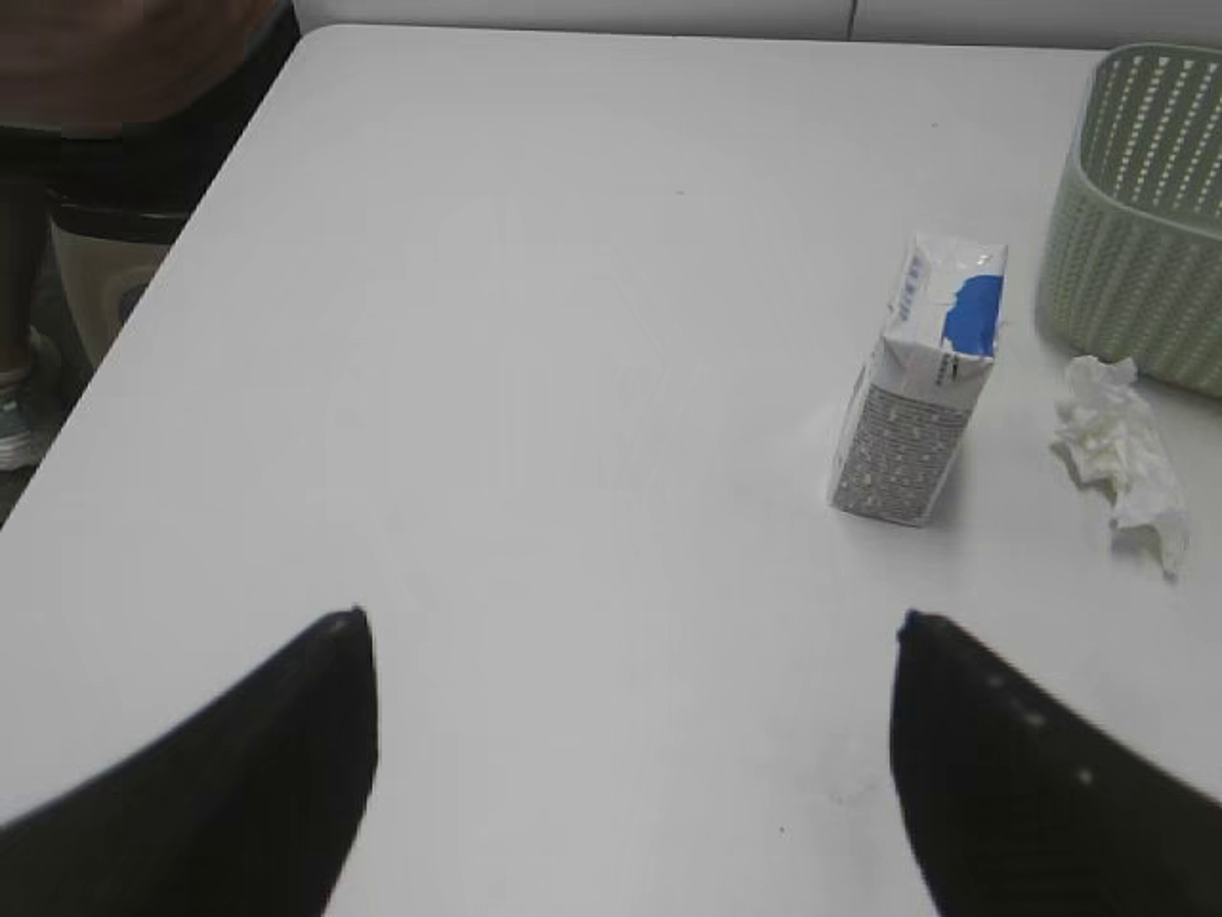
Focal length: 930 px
Compared to the milk, is the basket at (1144,214) more to the left or to the right in this photo?
Answer:
right
The milk is fixed in place; which horizontal direction should the tissue be shifted to reach it?
Answer:
left
Does the milk measure over 100 mm across?
Answer:
no
